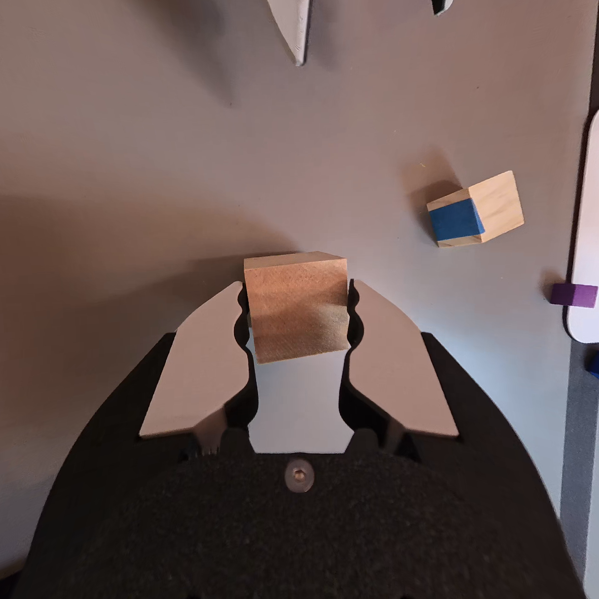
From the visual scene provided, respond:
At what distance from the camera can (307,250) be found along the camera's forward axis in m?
0.18

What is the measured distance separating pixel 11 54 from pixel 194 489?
0.763ft

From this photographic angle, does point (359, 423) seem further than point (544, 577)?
Yes

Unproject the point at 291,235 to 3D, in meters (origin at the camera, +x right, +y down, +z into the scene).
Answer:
(-0.005, -0.046, 0.179)

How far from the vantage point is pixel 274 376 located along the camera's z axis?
186 millimetres

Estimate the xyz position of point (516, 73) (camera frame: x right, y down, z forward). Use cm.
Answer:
(18.1, -18.8, 20.9)

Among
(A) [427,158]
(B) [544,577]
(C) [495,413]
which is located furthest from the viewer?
(A) [427,158]

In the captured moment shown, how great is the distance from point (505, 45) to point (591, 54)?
97 mm

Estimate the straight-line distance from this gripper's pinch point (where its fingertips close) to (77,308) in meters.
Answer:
0.14

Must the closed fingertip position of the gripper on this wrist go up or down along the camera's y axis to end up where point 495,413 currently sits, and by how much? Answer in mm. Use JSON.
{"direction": "down", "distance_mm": 38}

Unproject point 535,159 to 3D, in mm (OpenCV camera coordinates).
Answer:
(209, -124, 222)

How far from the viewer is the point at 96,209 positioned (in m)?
0.15

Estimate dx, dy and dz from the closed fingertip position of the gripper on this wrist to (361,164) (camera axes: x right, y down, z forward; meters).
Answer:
(0.046, -0.092, 0.042)

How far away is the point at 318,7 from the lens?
0.17m

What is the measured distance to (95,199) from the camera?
0.15m

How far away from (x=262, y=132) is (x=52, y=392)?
0.694ft

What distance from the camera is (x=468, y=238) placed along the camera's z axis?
179 mm

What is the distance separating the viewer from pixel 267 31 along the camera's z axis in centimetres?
16.3

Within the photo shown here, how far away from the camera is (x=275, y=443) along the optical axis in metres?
0.19

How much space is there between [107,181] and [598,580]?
65.0 cm

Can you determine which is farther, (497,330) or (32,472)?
(497,330)

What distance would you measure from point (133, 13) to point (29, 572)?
0.24 meters

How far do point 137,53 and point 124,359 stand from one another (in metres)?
0.18

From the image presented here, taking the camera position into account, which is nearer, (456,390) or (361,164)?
(456,390)

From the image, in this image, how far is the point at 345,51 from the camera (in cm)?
17.6

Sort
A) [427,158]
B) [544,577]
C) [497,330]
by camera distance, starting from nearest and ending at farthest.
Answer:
1. [544,577]
2. [427,158]
3. [497,330]

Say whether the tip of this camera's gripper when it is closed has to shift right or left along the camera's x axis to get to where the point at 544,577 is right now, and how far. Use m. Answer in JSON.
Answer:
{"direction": "right", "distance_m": 0.040}
